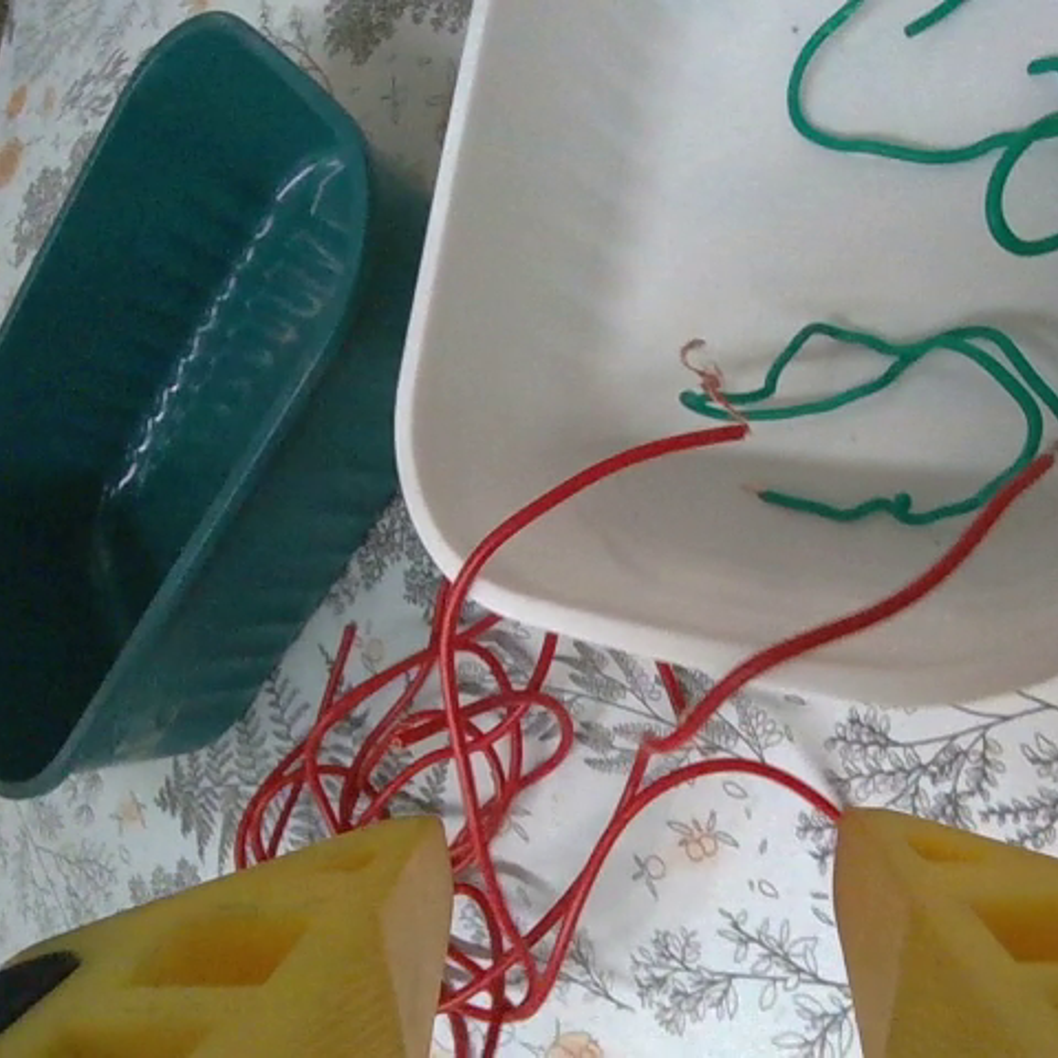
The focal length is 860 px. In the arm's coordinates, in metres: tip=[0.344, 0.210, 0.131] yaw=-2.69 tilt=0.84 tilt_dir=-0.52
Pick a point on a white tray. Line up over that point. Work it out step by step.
White tray: at (633, 203)
Spot straight below the gripper: (917, 785)
Error right in the image ≈ -0.060 m
Error up in the image ≈ 0.157 m
Image right, in the arm's axes = (cos(yaw), sin(yaw)) = (cos(-2.69), sin(-2.69)) = (-0.900, -0.436)
Image up, in the arm's axes = (-sin(yaw), cos(yaw)) = (0.436, -0.900)
Move = error right · image right + error up · image up = -0.060 · (-0.900, -0.436) + 0.157 · (0.436, -0.900) = (0.122, -0.115) m
Goal = tip + move = (0.344, 0.210) + (0.122, -0.115) = (0.466, 0.095) m
Length of the move = √(0.122² + (-0.115)²) = 0.168 m
Lined up to begin with (within 0.02 m)? 0.168 ≥ 0.02, so no
